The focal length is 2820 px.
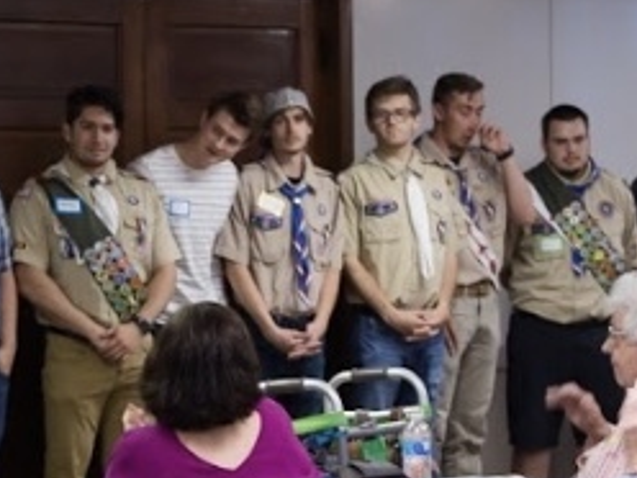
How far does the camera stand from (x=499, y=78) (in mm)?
10616

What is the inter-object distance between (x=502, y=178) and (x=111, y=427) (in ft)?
6.33

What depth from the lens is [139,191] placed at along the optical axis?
353 inches

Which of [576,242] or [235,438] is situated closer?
[235,438]

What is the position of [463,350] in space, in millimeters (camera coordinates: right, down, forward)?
(508, 392, 9917)

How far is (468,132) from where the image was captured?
995 centimetres

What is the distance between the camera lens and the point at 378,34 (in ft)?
33.6

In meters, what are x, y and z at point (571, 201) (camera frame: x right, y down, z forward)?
(0.92, -0.13, 10.30)

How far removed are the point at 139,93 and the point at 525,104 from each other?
1775 mm

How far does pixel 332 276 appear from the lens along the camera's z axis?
9.39 meters

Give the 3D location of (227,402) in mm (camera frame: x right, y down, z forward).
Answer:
(-188, 337, 5809)

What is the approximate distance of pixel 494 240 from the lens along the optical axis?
32.9 feet

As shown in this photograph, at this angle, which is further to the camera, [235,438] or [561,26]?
[561,26]

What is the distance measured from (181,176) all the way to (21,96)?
23.7 inches

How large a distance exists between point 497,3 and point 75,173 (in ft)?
7.65

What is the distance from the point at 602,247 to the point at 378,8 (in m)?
1.18

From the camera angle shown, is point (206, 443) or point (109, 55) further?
point (109, 55)

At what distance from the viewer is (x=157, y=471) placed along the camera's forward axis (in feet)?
19.0

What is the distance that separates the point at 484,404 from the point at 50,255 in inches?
77.4

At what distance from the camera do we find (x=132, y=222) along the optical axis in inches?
350

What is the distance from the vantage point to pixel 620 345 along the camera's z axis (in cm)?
654
